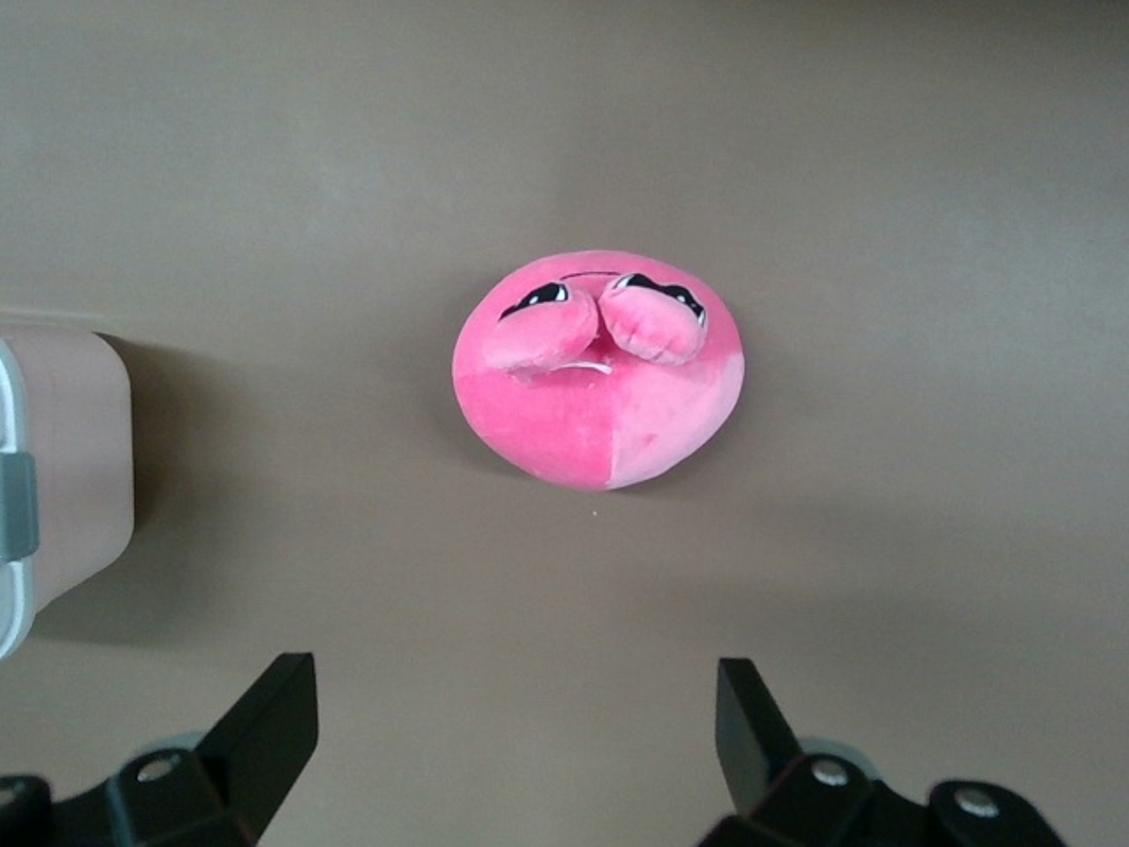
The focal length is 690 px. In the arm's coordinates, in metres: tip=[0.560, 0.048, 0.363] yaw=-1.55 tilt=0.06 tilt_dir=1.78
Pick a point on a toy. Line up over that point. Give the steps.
Toy: at (597, 369)
Spot straight below the gripper: (573, 471)
Offset right in the picture ≈ 0.015 m
Offset up in the picture ≈ 0.063 m
Picture right, in the arm's axes = (cos(yaw), sin(yaw)) = (cos(-1.55), sin(-1.55)) = (0.021, -1.000)
Picture up, in the arm's axes = (-sin(yaw), cos(yaw)) = (1.000, 0.021)
Move = offset right × picture right + offset up × picture up = 0.015 × (0.021, -1.000) + 0.063 × (1.000, 0.021) = (0.063, -0.014) m
New position = tip + move = (0.560, 0.048) + (0.063, -0.014) = (0.623, 0.034) m
Distance to move = √(0.063² + (-0.014)²) = 0.065 m
Already lined up (within 0.02 m)? 0.065 ≥ 0.02, so no
